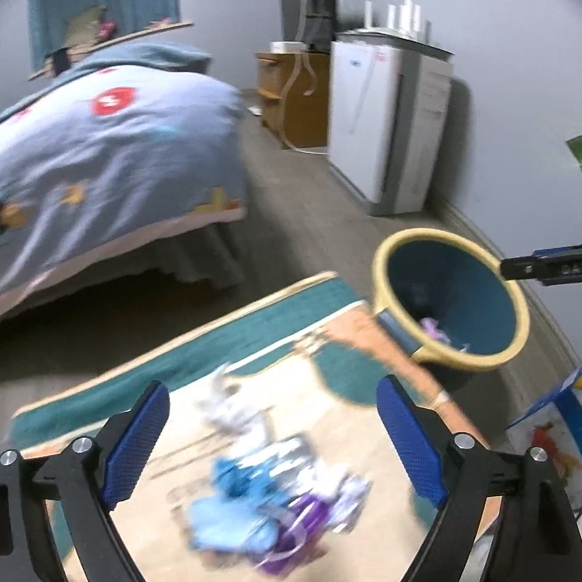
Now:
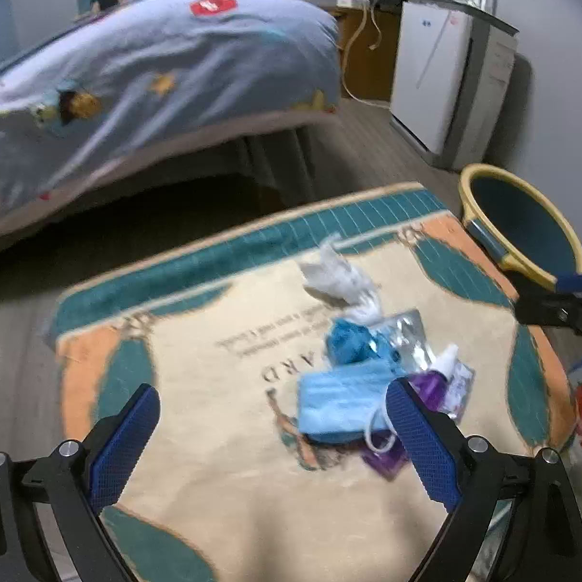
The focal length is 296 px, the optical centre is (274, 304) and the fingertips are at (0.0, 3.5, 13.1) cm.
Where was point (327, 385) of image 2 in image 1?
[209, 513]
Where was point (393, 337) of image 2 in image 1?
[275, 465]
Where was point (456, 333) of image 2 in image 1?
[351, 446]
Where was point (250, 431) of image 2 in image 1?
[162, 538]
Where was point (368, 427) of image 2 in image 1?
[251, 540]
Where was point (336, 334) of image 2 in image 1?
[214, 471]
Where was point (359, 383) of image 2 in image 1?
[237, 511]
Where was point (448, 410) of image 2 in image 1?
[335, 525]
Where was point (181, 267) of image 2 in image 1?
[100, 396]
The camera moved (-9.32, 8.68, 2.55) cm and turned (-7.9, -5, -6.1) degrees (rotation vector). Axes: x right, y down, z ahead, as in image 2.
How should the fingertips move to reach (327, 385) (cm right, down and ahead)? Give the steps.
In image 1: (209, 513)
Lens distortion: too large to triangulate
Depth by eye ≈ 20.7 cm
Right of the camera ≈ 3.9 cm
Down from the camera ≈ 5.9 cm
From the fingertips = (right, down, depth) − fingertips = (3.9, 5.9, 20.7) − (0.0, 3.5, 13.1) = (3.9, 2.4, 7.6) cm
Would the fingertips close on that exact spot? no
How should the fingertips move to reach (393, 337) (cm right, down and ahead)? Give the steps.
In image 1: (275, 465)
Lens distortion: too large to triangulate
Depth by eye ≈ 24.4 cm
Right of the camera ≈ 10.5 cm
Down from the camera ≈ 2.9 cm
From the fingertips = (right, down, depth) − fingertips = (10.5, 2.9, 24.4) − (0.0, 3.5, 13.1) = (10.5, -0.6, 11.3) cm
Would the fingertips close on that exact spot? no
